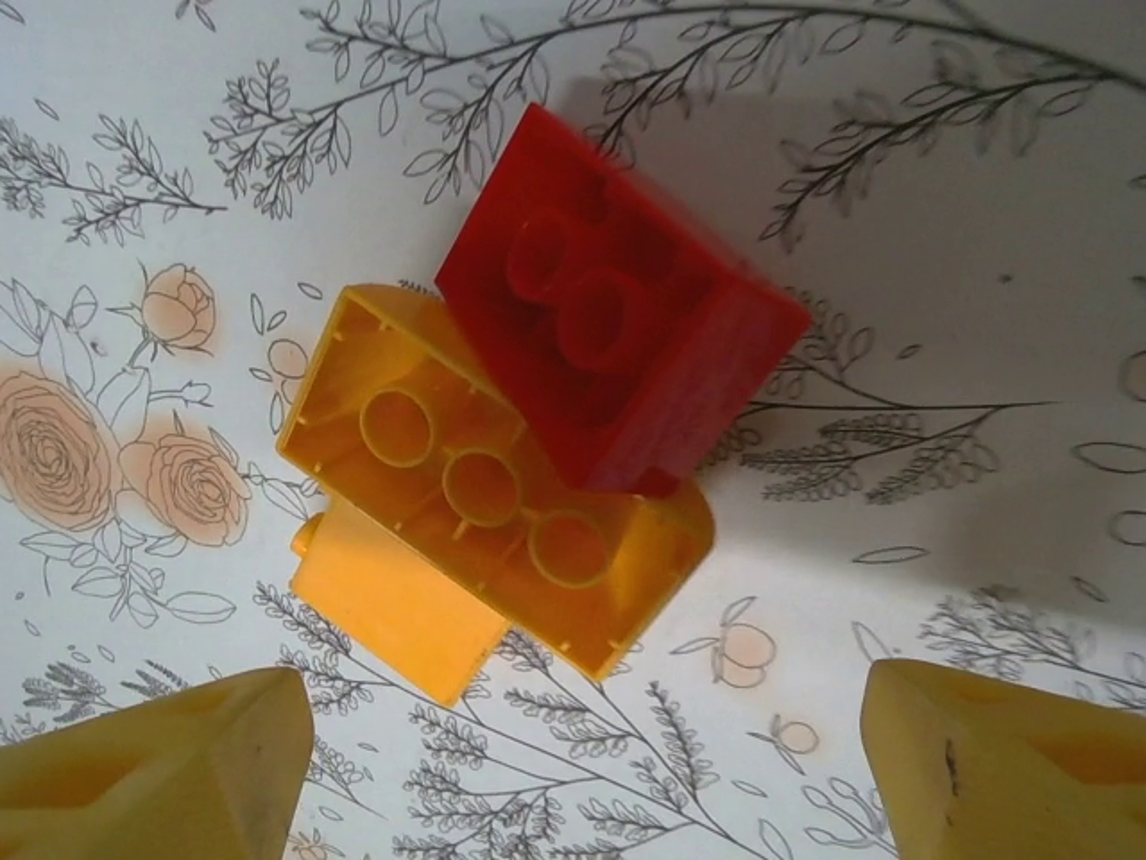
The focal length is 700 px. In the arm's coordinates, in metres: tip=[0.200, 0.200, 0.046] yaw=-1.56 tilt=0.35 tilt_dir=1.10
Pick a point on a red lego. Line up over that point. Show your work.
Red lego: pixel (618, 323)
Where the gripper would land: (612, 644)
Gap right in the picture ≈ 0.002 m
Gap up in the picture ≈ 0.049 m
Picture right, in the arm's axes = (cos(yaw), sin(yaw)) = (cos(-1.56), sin(-1.56)) = (0.011, -1.000)
Picture up, in the arm's axes = (-sin(yaw), cos(yaw)) = (1.000, 0.011)
Move = gap right × picture right + gap up × picture up = 0.002 × (0.011, -1.000) + 0.049 × (1.000, 0.011) = (0.049, -0.001) m
Goal = tip + move = (0.200, 0.200) + (0.049, -0.001) = (0.249, 0.199) m
Length of the move = √(0.049² + (-0.001)²) = 0.049 m
Lined up before the move (within 0.02 m)? 0.049 ≥ 0.02, so no
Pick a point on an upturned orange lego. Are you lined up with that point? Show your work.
Upturned orange lego: pixel (475, 511)
Where the gripper would land: (612, 644)
Gap right in the picture ≈ -0.023 m
Gap up in the picture ≈ 0.018 m
Picture right, in the arm's axes = (cos(yaw), sin(yaw)) = (cos(-1.56), sin(-1.56)) = (0.011, -1.000)
Picture up, in the arm's axes = (-sin(yaw), cos(yaw)) = (1.000, 0.011)
Move = gap right × picture right + gap up × picture up = -0.023 × (0.011, -1.000) + 0.018 × (1.000, 0.011) = (0.018, 0.023) m
Goal = tip + move = (0.200, 0.200) + (0.018, 0.023) = (0.218, 0.223) m
Length of the move = √(0.018² + 0.023²) = 0.029 m
Lined up (within 0.02 m)? 0.029 ≥ 0.02, so no
